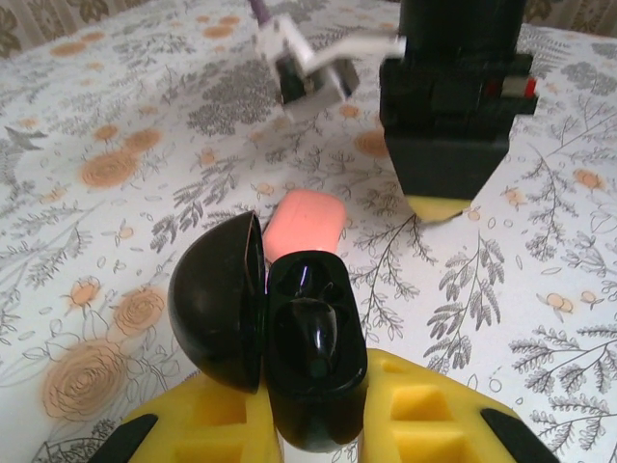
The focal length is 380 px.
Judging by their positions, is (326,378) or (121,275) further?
(121,275)

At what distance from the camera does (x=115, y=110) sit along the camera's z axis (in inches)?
14.11

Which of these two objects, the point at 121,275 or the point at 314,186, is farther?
the point at 314,186

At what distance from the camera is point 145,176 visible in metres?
0.29

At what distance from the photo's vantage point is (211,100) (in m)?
0.37

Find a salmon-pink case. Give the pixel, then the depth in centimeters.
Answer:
[304,222], 22.9 centimeters

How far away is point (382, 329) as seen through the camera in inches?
8.02

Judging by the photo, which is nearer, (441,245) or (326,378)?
(326,378)

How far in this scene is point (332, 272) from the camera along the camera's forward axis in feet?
0.31

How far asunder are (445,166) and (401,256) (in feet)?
0.23

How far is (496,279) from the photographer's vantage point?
0.23 m

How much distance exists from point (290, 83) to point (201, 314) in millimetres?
162

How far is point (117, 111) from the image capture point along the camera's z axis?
0.36 m

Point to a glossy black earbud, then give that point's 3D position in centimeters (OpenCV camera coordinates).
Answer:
[313,338], at (0.0, 1.9, 6.6)

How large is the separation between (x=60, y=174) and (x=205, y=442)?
1.018 ft

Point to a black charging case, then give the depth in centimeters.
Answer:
[313, 357], 6.6 centimeters

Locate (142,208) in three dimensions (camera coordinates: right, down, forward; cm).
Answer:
(-12.1, -1.7, 26.7)

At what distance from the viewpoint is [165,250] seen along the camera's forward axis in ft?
0.79

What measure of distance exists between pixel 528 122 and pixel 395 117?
0.730 ft

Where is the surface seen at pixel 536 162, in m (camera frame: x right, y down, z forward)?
(0.180, -0.056, 0.299)
